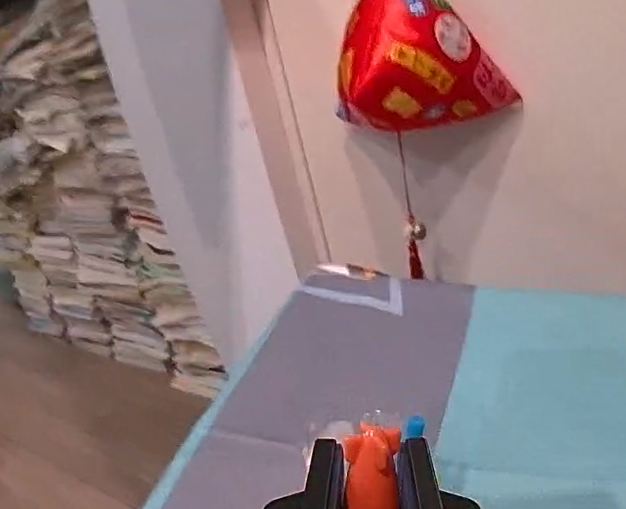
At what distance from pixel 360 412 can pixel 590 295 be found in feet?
0.721

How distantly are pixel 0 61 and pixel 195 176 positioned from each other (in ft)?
2.190

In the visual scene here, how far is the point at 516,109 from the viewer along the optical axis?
54.2cm

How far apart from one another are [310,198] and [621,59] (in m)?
0.449

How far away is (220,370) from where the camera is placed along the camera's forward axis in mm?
1125

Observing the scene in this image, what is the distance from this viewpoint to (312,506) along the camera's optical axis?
0.291ft

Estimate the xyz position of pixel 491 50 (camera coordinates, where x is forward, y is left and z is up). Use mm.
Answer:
(517, -186, 225)

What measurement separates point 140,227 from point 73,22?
425 millimetres

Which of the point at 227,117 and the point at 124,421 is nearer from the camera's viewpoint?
the point at 227,117

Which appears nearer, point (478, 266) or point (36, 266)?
point (478, 266)

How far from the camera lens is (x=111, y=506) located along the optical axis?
950 millimetres

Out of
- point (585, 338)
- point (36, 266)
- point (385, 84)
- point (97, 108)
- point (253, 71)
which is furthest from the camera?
point (36, 266)

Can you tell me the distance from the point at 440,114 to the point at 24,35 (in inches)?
34.42

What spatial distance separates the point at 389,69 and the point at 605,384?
30.9 centimetres

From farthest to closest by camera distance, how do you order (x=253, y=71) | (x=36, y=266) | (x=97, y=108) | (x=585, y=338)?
(x=36, y=266)
(x=97, y=108)
(x=253, y=71)
(x=585, y=338)

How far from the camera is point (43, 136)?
100.5cm

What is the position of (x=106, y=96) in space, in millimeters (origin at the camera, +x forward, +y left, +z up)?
(834, 359, 277)

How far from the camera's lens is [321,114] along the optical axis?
661mm

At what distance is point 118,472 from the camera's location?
1.025 meters

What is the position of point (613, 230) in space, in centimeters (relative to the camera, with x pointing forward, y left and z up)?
(55.8, -35.8, 3.8)

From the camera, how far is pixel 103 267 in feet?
3.786

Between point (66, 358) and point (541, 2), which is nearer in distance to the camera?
point (541, 2)

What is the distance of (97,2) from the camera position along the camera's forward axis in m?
0.634
